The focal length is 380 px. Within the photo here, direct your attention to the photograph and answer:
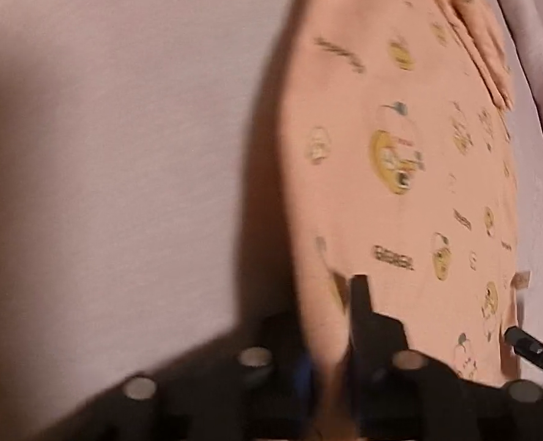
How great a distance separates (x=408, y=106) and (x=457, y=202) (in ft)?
0.250

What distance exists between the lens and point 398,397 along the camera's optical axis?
0.071m

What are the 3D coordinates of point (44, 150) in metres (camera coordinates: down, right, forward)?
(-0.013, -0.046, 0.065)

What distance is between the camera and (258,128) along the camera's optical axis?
0.107 m

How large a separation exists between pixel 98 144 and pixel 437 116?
0.193 meters

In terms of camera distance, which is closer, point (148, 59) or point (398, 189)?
point (148, 59)

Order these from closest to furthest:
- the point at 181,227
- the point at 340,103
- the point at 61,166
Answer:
the point at 61,166
the point at 181,227
the point at 340,103

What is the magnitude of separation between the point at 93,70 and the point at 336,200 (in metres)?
0.085

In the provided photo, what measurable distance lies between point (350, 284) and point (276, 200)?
0.112ft

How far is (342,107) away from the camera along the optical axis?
131 mm

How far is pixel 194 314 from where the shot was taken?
88 millimetres

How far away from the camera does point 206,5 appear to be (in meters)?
0.094

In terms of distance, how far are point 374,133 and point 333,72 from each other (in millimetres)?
32

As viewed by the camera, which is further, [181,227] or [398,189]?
[398,189]

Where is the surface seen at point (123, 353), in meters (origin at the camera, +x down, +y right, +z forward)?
(0.029, -0.033, 0.074)

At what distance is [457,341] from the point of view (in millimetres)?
193

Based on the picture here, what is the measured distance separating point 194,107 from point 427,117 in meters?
0.147

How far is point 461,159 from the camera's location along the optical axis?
0.754ft

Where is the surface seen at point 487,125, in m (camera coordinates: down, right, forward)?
(-0.086, 0.196, 0.296)

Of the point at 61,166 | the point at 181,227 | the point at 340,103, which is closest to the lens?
the point at 61,166

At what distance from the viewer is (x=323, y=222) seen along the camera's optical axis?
0.376ft

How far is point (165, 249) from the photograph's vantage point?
0.085 m

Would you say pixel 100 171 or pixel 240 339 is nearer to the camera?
pixel 100 171
